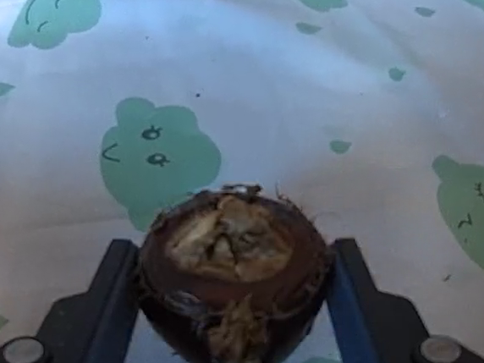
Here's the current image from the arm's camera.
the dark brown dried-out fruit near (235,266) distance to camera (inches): 4
